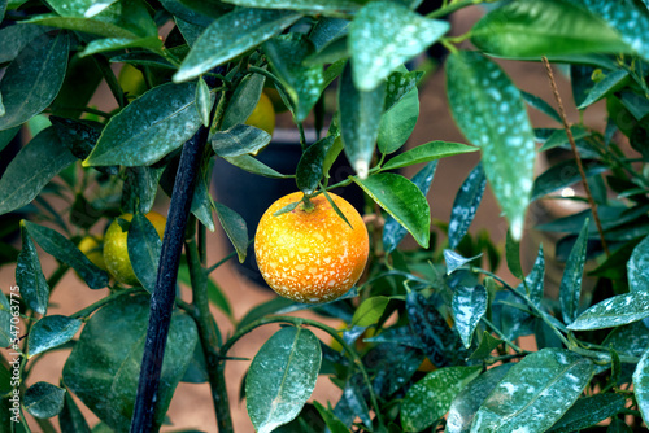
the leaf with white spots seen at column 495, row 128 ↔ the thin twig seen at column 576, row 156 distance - 29.1 centimetres
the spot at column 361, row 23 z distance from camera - 32.9 centimetres
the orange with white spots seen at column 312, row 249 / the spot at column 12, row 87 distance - 17.3 centimetres
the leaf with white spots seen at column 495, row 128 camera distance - 33.3 centimetres
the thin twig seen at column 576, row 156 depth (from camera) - 60.4 centimetres
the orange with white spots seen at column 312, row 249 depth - 45.8 centimetres
